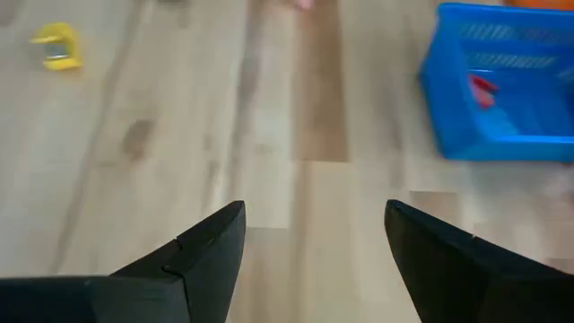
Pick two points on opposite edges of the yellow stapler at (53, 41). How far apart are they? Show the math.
Physical size ≈ 3.3 cm
Edge pixels: (51, 24), (58, 69)
Size in the image = sqrt((58 - 51)^2 + (69 - 24)^2) = 46 px
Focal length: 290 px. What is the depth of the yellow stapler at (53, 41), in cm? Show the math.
Depth = focal length * physical size / size in the image = 290 * 3.3 / 46 = 20.8 cm
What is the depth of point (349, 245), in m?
0.191
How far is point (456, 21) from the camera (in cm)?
21.6
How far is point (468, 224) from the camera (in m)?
0.205
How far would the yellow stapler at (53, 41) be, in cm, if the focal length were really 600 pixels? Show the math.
Depth = focal length * physical size / size in the image = 600 * 3.3 / 46 = 43.0 cm
